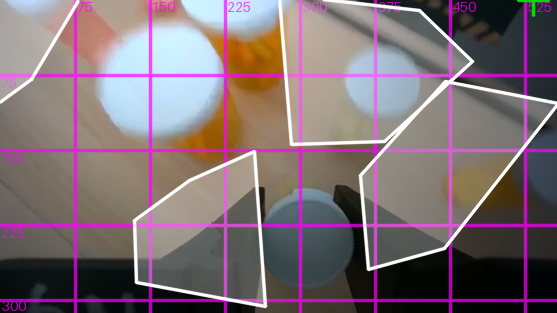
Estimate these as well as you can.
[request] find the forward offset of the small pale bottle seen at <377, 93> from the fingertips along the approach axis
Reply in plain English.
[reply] About 1.1 centimetres.
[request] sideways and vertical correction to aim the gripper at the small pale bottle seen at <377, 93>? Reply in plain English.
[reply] 2.7 centimetres to the right and 3.6 centimetres up, then it's aligned.
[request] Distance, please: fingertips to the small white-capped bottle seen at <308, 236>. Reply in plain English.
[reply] Approximately 2.4 centimetres.
